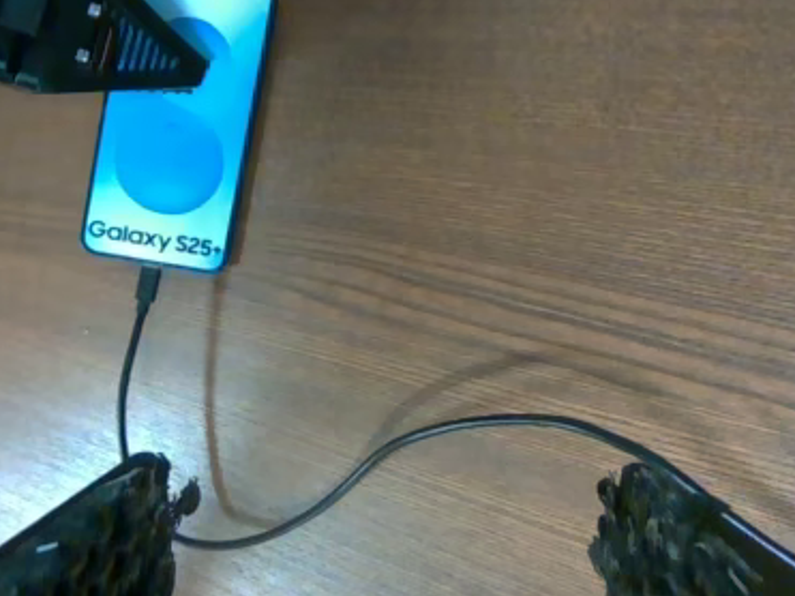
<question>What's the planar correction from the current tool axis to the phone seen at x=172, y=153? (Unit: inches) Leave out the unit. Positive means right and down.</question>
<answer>(-4.7, 1.6)</answer>
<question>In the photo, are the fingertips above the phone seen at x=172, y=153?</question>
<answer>no</answer>
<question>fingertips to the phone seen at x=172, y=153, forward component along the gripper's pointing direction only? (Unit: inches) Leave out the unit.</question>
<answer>11.0</answer>
